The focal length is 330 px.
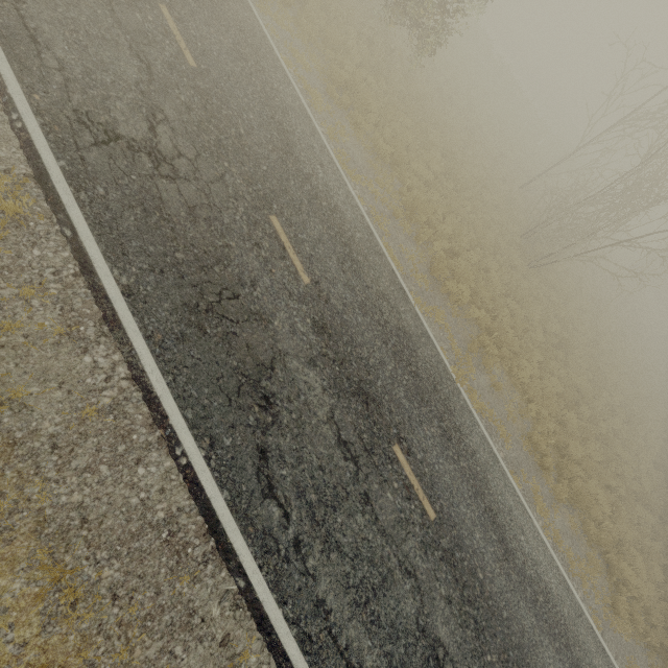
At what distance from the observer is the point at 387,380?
26.2ft

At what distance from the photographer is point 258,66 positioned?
31.3 ft

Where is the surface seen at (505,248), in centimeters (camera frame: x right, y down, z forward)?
(878, -435, 1708)

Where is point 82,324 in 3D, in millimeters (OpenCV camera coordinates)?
(-3690, -146, 4910)

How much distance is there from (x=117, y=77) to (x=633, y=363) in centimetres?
3225

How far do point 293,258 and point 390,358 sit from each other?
3.38 metres

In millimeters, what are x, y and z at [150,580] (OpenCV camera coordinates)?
(-2384, 3213, 4348)

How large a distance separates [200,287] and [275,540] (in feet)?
14.4

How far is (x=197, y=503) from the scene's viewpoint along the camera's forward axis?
16.1 ft

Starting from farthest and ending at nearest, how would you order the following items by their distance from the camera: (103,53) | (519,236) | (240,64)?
(519,236) > (240,64) > (103,53)

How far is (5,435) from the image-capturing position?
4035 mm

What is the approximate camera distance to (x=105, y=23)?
684 cm

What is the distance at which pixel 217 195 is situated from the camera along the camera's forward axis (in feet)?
22.7

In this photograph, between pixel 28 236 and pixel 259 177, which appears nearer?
pixel 28 236

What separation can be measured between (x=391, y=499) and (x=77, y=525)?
518 centimetres

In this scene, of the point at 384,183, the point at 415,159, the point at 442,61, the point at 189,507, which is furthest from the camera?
the point at 442,61

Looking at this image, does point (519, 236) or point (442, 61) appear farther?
point (442, 61)

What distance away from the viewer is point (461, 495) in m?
8.07

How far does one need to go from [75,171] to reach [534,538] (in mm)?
13521

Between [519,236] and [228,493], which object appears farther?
[519,236]

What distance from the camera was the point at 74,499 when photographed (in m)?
4.20

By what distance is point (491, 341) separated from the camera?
1174 centimetres
